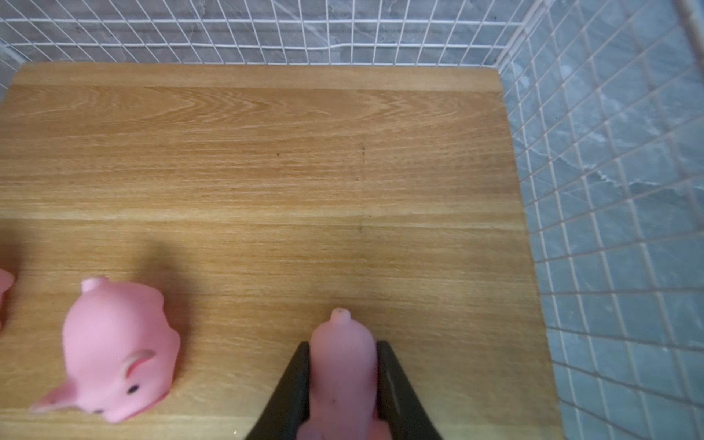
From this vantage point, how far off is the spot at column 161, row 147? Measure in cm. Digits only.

13.4

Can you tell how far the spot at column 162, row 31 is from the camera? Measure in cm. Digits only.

13.5

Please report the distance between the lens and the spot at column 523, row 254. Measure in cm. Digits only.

11.7

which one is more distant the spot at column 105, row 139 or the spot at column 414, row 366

spot at column 105, row 139

